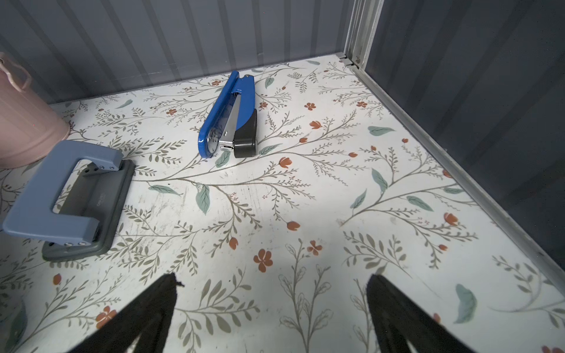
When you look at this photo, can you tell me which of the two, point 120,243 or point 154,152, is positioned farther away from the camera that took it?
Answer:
Probably point 154,152.
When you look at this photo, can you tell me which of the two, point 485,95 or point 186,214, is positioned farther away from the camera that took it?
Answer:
Probably point 485,95.
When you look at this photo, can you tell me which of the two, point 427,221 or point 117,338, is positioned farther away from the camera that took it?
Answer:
Probably point 427,221.
